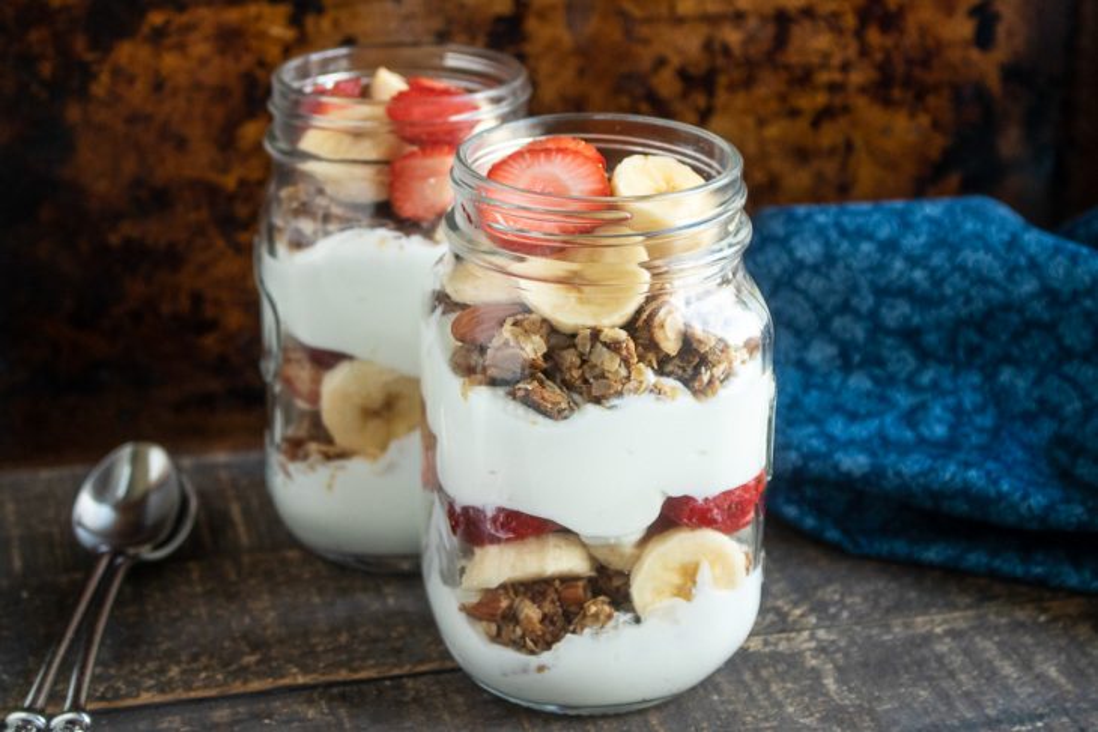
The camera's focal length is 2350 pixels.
Q: Width of the spoon bowl at <128, 501> please. Answer in cm. Answer in JSON.
A: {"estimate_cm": 3.2}
Q: What would you say the width of the jar with layered parfait at <594, 412> is in cm? Answer in JSON.
A: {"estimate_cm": 7.5}
Q: Give the true size of the banana slice at <582, 292> along its longest axis. Answer in cm. Answer in JSON.
A: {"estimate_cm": 2.7}
Q: What's the grasp width for the red strawberry at <545, 184> in cm? Answer in JSON.
A: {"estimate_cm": 2.9}
Q: What is the maximum extent of the sliced banana at <527, 561> in cm? Answer in JSON.
A: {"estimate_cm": 2.8}
Q: The length of the jar with layered parfait at <594, 412> is what in cm? Answer in JSON.
A: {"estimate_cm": 13.1}
